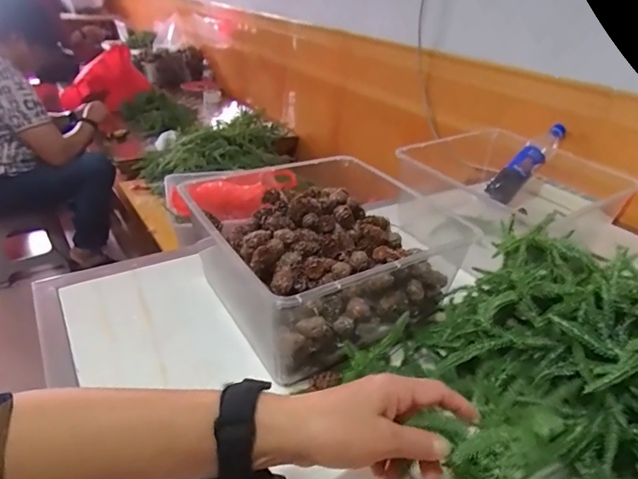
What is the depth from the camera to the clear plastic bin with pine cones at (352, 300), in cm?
57.7
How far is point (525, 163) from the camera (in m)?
0.938
